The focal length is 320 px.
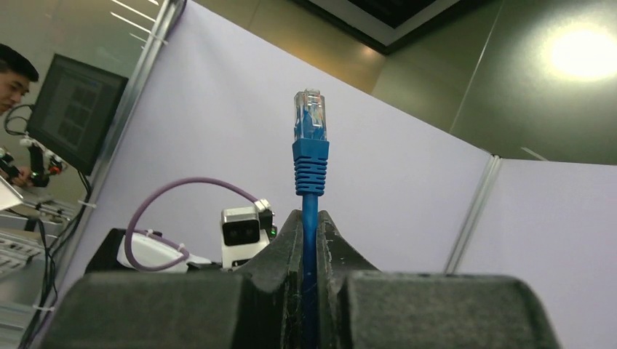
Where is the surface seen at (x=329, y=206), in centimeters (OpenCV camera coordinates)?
(4.9, 7.8, 88.1)

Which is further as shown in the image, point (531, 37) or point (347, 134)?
point (531, 37)

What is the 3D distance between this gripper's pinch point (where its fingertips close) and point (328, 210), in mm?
738

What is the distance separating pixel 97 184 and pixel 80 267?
20.3 centimetres

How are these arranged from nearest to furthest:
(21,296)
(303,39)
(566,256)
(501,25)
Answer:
(566,256)
(21,296)
(501,25)
(303,39)

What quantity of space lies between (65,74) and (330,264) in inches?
34.22

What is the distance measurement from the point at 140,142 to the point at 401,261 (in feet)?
2.600

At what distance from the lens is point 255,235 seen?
14.23 inches

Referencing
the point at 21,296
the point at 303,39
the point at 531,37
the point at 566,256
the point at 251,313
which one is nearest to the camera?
the point at 251,313

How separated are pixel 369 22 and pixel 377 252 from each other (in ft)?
8.573

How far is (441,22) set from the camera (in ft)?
7.250

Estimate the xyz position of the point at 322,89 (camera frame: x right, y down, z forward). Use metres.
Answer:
(0.030, -0.234, 0.834)

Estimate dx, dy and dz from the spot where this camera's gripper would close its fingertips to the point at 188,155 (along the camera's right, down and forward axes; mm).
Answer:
(-297, -72, 614)

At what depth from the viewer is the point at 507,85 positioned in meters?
1.398

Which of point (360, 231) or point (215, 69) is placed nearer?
point (215, 69)

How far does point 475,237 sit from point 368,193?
369 mm

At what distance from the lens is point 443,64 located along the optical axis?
1994mm

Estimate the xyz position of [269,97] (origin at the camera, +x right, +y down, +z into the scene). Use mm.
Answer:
(-106, -204, 799)

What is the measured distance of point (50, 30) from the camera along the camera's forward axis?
7.181 ft

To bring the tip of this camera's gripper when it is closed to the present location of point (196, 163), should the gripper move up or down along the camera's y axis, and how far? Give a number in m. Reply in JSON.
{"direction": "up", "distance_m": 0.055}

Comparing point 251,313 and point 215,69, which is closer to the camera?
point 251,313

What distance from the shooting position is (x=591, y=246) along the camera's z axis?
2.201 ft

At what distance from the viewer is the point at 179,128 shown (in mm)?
751

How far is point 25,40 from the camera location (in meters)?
2.162

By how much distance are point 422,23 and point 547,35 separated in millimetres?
1395

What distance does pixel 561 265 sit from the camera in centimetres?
71.1

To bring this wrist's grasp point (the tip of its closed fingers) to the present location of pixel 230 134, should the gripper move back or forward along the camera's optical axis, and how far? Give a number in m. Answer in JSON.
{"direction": "forward", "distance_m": 0.633}
